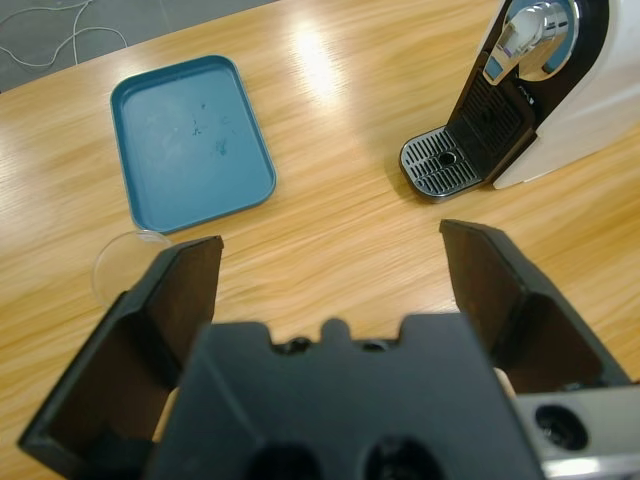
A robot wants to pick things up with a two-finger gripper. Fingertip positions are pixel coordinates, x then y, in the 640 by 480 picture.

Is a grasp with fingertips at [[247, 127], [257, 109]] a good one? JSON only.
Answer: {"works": false, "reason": "slips"}

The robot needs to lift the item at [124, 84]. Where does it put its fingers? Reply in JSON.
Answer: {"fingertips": [[243, 123], [264, 117]]}

